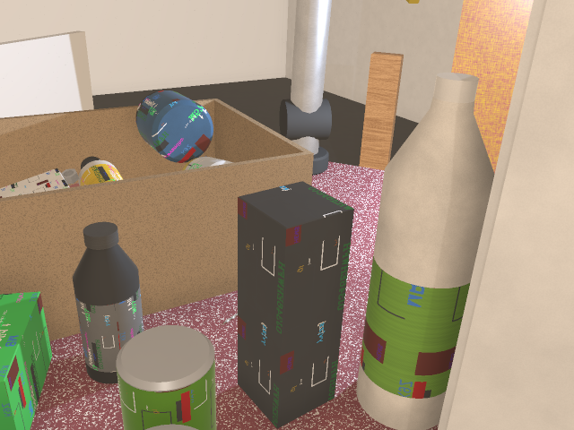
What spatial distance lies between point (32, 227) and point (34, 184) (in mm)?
112

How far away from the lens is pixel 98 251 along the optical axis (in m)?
0.482

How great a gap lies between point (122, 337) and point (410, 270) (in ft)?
0.910

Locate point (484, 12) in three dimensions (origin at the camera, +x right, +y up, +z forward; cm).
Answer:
(51.9, 53.1, 141.5)

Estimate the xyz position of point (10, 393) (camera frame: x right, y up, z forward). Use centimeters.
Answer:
(-22.0, -14.3, 42.6)

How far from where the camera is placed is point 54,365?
0.547 m

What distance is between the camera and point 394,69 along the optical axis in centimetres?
216.1

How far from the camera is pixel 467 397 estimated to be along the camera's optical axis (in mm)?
351

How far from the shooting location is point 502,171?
0.954 feet

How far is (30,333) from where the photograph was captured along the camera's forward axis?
48.5 cm

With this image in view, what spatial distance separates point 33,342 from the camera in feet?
1.624

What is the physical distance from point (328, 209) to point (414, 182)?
0.072 metres

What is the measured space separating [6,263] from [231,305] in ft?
0.830

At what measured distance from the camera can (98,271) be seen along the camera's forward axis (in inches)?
18.95

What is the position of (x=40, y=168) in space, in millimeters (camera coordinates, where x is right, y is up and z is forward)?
(-361, 68, 786)

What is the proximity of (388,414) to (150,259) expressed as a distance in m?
0.301

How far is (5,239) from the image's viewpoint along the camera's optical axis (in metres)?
0.514
